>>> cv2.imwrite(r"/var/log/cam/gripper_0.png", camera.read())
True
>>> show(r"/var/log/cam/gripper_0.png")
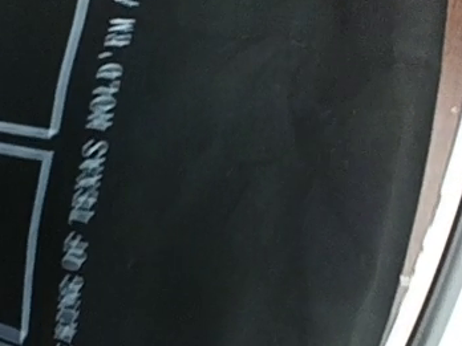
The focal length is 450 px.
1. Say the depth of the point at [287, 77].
Around 147 mm.
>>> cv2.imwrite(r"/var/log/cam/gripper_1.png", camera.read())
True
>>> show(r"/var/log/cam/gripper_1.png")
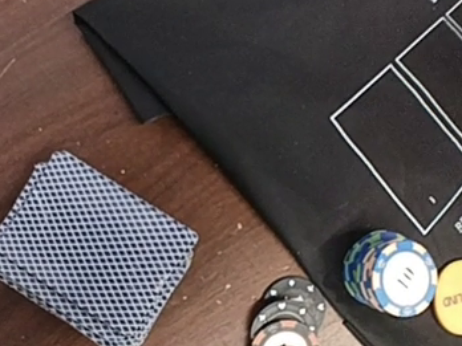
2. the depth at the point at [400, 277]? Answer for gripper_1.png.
Around 215 mm.
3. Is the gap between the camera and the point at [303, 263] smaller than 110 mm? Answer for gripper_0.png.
No.
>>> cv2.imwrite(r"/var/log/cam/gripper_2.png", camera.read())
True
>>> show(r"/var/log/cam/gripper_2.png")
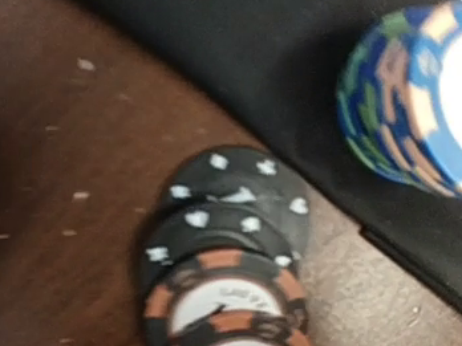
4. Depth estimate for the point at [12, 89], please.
Around 110 mm.
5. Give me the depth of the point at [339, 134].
Around 112 mm.
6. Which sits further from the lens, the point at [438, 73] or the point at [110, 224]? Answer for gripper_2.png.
The point at [110, 224].
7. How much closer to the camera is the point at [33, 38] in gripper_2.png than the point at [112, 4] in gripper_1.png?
147 mm.
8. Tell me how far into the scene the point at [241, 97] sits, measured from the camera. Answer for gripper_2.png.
Around 109 mm.
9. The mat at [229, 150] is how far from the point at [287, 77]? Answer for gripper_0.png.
Around 32 mm.
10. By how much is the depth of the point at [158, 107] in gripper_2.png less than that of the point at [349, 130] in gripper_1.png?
160 mm.
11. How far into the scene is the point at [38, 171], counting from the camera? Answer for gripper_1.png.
Around 222 mm.
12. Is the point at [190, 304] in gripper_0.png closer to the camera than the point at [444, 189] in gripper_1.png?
Yes.
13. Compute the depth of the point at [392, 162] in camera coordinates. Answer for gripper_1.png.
Around 274 mm.
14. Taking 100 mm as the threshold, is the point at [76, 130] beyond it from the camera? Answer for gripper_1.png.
Yes.
